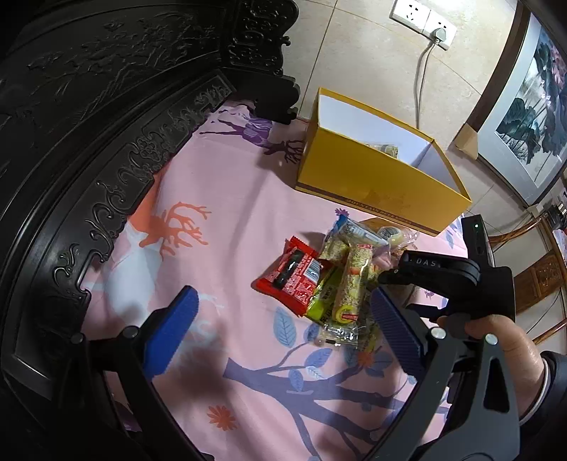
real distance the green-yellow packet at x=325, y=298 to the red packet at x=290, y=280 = 49 millimetres
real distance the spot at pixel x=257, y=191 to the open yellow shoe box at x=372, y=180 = 180 millimetres
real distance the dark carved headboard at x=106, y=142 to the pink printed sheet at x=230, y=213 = 195 millimetres
